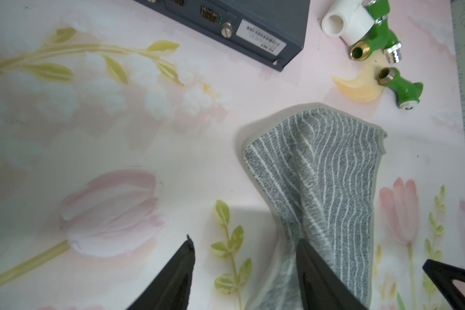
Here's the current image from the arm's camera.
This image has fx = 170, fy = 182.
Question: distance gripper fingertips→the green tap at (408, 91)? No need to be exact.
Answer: Approximately 35 centimetres.

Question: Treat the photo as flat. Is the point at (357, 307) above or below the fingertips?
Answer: The point at (357, 307) appears below the fingertips in the photo.

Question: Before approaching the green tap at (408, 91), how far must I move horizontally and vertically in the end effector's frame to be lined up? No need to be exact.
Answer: Shift 26 centimetres right and 4 centimetres up.

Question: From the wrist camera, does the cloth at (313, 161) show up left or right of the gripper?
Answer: Right, as far as I can tell.

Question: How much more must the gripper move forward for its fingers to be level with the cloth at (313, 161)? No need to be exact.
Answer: Roughly 11 centimetres ahead of the tips.

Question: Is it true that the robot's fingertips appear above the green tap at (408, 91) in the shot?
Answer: No.

